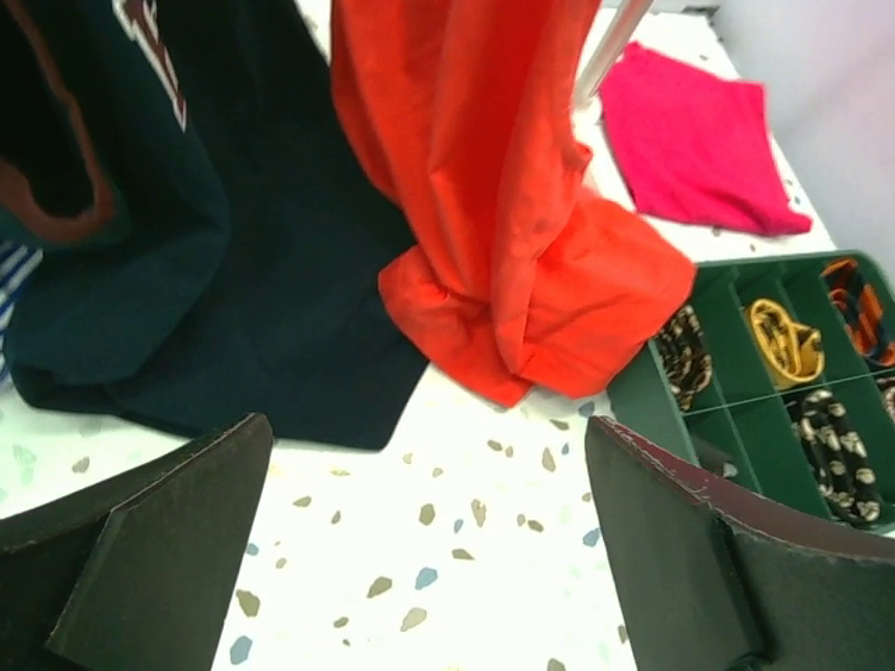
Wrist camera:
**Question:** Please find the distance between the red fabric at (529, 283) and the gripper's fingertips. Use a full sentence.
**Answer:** From the end effector fingertips to the red fabric at (529, 283) it is 9.2 in.

